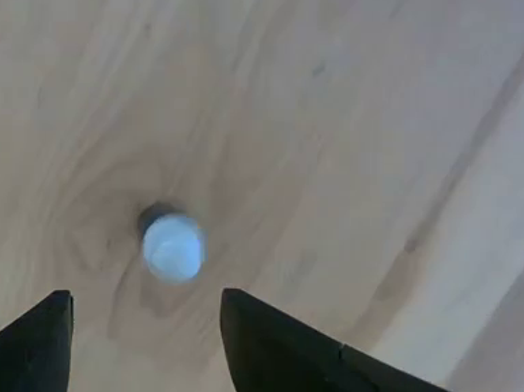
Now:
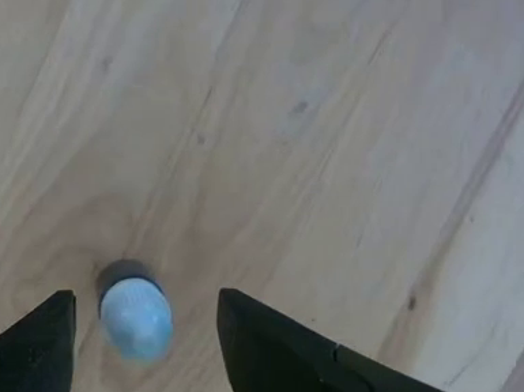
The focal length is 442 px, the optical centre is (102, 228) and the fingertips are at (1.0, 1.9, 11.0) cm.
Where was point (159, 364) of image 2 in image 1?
[193, 288]
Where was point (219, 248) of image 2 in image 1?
[243, 194]
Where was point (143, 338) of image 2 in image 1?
[178, 267]
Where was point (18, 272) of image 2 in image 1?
[69, 214]
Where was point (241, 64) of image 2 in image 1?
[268, 30]
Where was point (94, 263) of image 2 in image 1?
[136, 205]
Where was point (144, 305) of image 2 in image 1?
[181, 237]
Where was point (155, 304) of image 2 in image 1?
[190, 237]
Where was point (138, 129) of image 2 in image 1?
[174, 90]
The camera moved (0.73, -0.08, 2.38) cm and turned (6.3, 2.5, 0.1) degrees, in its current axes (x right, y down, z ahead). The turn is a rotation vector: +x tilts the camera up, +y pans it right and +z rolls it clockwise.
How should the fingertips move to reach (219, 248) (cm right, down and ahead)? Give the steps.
Same point in image 1: (243, 194)
Lens distortion: small
Without the rotation = (243, 194) rotated by (-6.3, -2.5, -0.1) degrees = (222, 243)
Parallax in y = 243 - 248 = -5 px, too small to triangulate
Depth ≈ 14.0 cm
Right of the camera = (x - centre x) * depth / focal length = (219 - 102) * 14.0 / 442 = 3.7 cm
Down from the camera = (y - centre y) * depth / focal length = (248 - 228) * 14.0 / 442 = 0.6 cm
From the fingertips = (right, down, depth) - fingertips = (3.7, 0.6, 14.0) - (1.0, 1.9, 11.0) = (2.7, -1.3, 3.0) cm
Between the fingers? no
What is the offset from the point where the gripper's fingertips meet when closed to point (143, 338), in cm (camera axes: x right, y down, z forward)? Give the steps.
Same point in image 1: (178, 267)
Lens distortion: small
Without the rotation = (178, 267) rotated by (-6.3, -2.5, -0.1) degrees = (159, 316)
Parallax in y = 316 - 338 = -22 px
Pixels from centre = 316 - 228 = 88 px
Depth = (focal length * move down - pixels from centre * move ahead) / parallax = (442 * (-0.08) - 88 * 2.38) / (-22) = (-35.36 - 209.44) / (-22) = -244.8 / (-22) = 11.1 cm
Right of the camera = (x - centre x) * depth / focal length = (143 - 102) * 11.1 / 442 = 1.0 cm
Down from the camera = (y - centre y) * depth / focal length = (338 - 228) * 11.1 / 442 = 2.8 cm
From the fingertips = (right, down, depth) - fingertips = (1.0, 2.8, 11.1) - (1.0, 1.9, 11.0) = (0.0, 0.9, 0.1) cm
Between the fingers? yes
